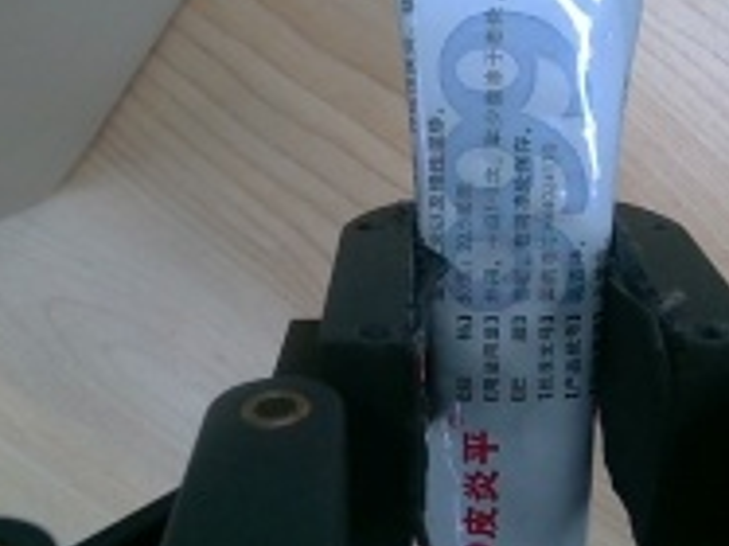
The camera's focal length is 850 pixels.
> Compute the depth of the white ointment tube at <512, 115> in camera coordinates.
0.08m
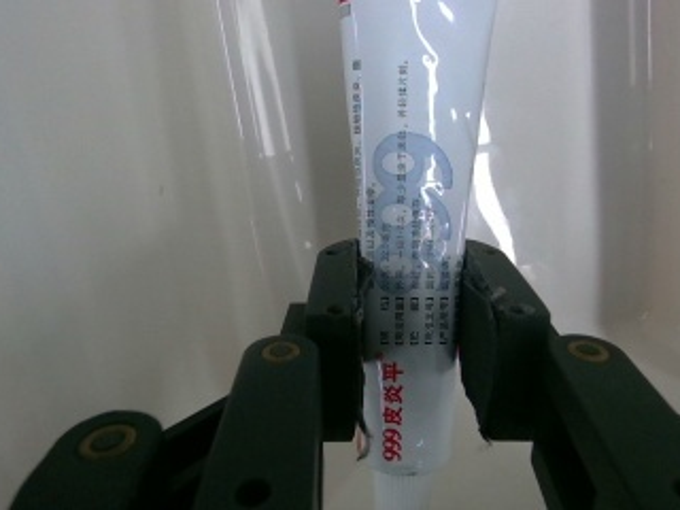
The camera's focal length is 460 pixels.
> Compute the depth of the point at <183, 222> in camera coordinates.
0.18m
